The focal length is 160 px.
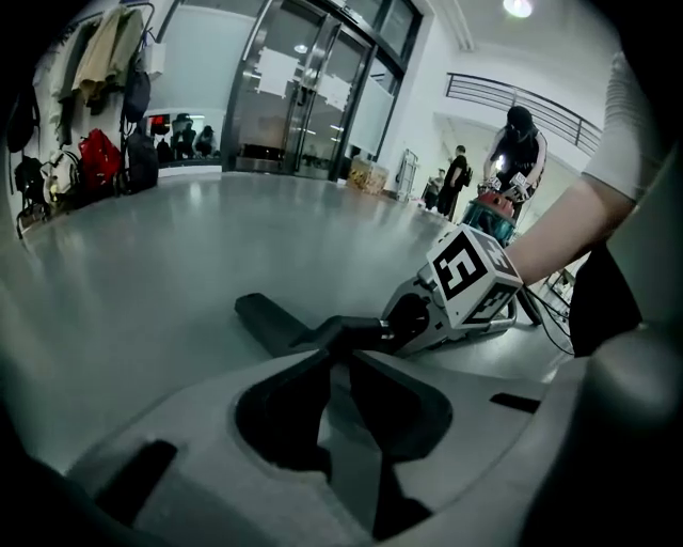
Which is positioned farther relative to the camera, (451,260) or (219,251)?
(219,251)

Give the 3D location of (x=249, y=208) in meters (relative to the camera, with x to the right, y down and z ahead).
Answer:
(-0.401, -0.272, 0.618)

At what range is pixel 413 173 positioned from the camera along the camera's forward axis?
130.23 inches

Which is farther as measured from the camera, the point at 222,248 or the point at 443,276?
the point at 222,248

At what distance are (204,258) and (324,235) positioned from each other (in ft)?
1.248

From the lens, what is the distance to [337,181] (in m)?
2.572

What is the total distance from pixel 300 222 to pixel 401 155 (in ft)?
11.316

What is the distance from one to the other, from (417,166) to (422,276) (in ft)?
14.292

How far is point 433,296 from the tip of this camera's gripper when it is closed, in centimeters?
14.1

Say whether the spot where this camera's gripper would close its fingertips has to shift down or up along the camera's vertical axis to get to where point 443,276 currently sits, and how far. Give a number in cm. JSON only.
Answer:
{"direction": "up", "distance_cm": 4.9}

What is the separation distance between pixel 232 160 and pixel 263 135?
0.479 m

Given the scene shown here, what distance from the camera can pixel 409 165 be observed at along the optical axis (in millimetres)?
3051

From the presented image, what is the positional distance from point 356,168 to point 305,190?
162.4 cm

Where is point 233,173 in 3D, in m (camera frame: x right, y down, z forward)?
(-1.174, -1.060, 1.394)

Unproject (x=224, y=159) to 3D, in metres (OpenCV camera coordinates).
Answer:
(-1.287, -1.230, 1.329)

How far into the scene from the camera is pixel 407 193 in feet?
11.449

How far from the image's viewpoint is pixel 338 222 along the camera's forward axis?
0.736 metres

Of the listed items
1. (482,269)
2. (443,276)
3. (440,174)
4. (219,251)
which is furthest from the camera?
(440,174)

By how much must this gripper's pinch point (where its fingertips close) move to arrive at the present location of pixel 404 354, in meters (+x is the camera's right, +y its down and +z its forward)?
(0.082, 0.065, 0.098)

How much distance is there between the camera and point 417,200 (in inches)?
158.37

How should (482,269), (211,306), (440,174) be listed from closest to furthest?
1. (482,269)
2. (211,306)
3. (440,174)

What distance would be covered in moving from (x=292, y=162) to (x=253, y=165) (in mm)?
552

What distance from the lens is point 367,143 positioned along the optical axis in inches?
100.12

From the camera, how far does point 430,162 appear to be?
375.4 centimetres

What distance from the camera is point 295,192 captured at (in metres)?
1.106

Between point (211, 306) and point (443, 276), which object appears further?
point (211, 306)

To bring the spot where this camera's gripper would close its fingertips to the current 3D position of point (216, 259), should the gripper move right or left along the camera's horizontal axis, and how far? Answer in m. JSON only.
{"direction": "left", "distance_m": 0.291}
